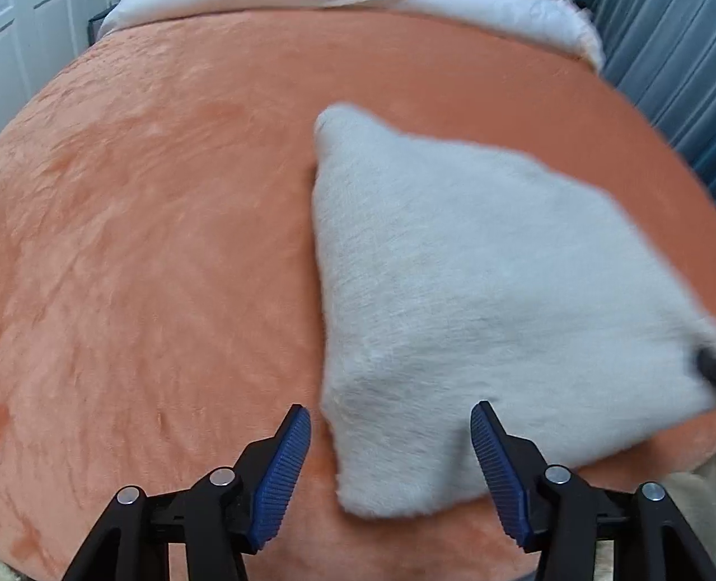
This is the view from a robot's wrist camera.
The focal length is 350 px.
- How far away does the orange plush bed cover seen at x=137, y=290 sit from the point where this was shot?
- Roughly 21.0 cm.
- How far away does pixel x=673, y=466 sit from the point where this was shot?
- Roughly 15.9 cm.
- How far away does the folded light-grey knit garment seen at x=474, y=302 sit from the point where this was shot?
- Roughly 14.6 cm.
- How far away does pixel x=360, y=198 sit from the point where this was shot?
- Roughly 19.0 cm.
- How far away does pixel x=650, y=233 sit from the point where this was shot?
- Roughly 31.3 cm.
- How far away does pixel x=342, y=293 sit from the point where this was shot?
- Roughly 16.9 cm.
